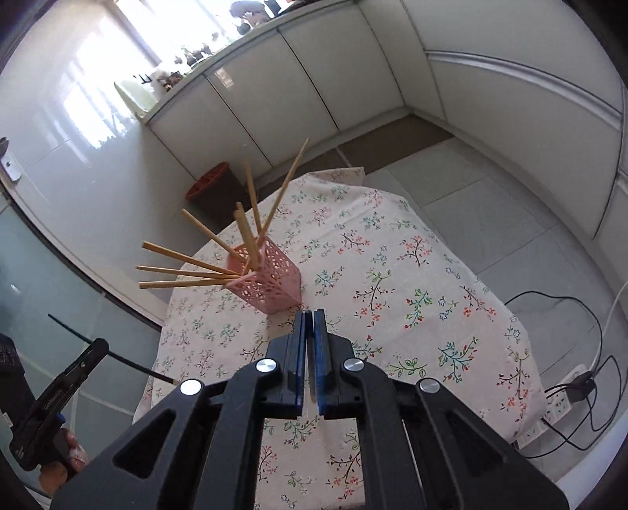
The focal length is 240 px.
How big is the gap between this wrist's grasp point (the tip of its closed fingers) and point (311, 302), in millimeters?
226

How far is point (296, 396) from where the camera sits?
0.229ft

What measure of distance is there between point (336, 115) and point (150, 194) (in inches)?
37.33

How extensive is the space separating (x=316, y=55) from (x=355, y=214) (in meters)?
0.936

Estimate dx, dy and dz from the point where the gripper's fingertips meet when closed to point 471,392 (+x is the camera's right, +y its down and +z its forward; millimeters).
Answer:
(162, 99, 48)

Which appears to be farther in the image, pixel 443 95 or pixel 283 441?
pixel 443 95

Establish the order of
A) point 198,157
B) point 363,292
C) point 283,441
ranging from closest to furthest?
point 283,441
point 363,292
point 198,157

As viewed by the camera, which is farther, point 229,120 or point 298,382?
point 229,120

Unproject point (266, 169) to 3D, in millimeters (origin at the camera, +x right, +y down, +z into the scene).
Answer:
(-234, -486, 1230)

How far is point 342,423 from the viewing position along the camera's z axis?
22.5 centimetres

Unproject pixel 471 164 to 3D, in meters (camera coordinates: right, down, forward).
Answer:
(0.584, -0.344, 0.682)

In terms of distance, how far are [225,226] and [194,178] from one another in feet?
1.180

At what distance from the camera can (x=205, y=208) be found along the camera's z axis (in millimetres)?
1040

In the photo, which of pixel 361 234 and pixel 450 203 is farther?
pixel 450 203

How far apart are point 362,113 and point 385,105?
0.134 m

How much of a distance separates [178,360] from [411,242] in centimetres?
49.0

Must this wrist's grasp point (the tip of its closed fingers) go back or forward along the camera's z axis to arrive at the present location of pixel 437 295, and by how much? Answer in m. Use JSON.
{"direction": "forward", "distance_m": 0.134}

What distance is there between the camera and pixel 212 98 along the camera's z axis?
0.889 meters

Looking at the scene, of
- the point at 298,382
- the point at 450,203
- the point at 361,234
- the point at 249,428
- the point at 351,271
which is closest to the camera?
the point at 249,428

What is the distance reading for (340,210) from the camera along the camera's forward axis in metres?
0.455

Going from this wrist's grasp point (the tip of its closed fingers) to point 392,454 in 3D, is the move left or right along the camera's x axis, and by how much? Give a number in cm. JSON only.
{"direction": "right", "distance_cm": 1.8}

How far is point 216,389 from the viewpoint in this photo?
0.234 feet

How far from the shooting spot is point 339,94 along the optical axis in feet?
3.181

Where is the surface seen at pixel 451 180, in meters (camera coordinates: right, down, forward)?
(0.480, -0.270, 0.690)

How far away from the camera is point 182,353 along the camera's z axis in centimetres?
42.5

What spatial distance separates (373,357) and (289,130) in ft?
3.724

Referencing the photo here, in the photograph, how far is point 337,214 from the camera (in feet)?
1.475
